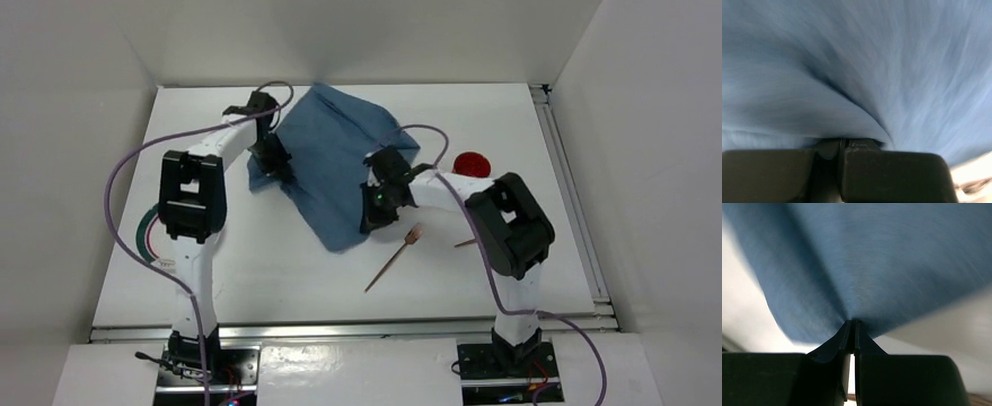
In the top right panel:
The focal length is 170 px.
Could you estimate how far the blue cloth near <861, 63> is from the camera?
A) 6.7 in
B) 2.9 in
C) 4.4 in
C

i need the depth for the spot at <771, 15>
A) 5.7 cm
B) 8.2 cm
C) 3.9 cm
B

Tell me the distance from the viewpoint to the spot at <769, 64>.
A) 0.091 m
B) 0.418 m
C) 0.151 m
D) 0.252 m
A

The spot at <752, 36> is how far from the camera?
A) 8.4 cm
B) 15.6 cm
A

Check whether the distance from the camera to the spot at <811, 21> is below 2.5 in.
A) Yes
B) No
B

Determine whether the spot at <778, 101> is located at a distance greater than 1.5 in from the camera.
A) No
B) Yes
B

